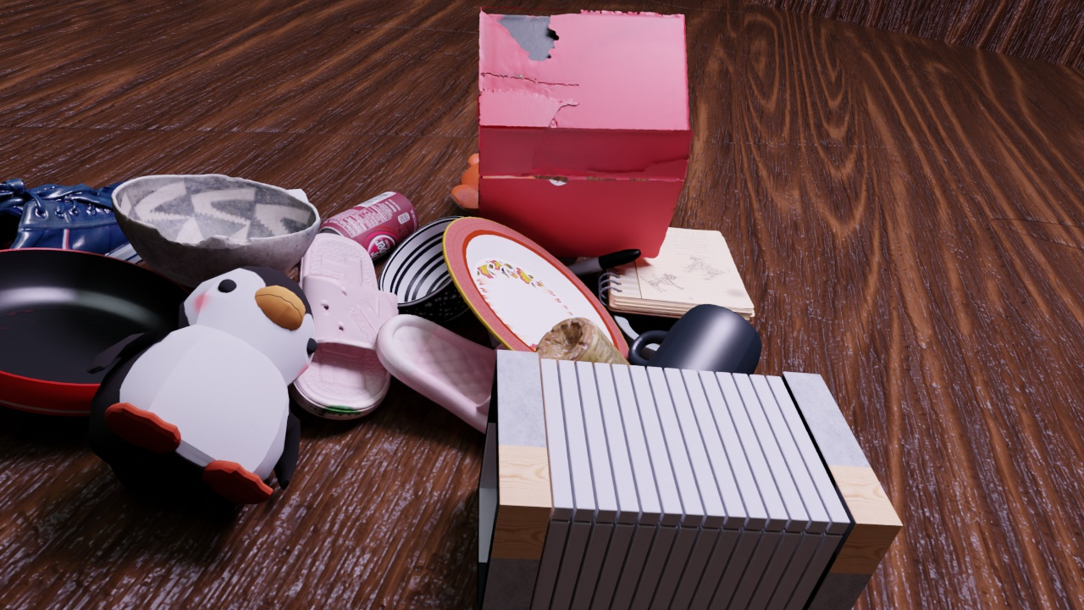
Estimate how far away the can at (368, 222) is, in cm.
88.3
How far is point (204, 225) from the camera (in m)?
0.686
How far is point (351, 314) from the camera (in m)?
0.692
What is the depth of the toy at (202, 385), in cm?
59.5
